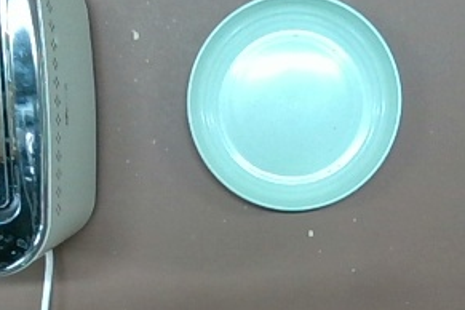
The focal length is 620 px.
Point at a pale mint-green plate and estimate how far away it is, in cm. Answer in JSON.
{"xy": [294, 80], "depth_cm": 58.3}
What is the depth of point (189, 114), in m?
0.572
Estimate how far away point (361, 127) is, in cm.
59.0
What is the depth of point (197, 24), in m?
0.579
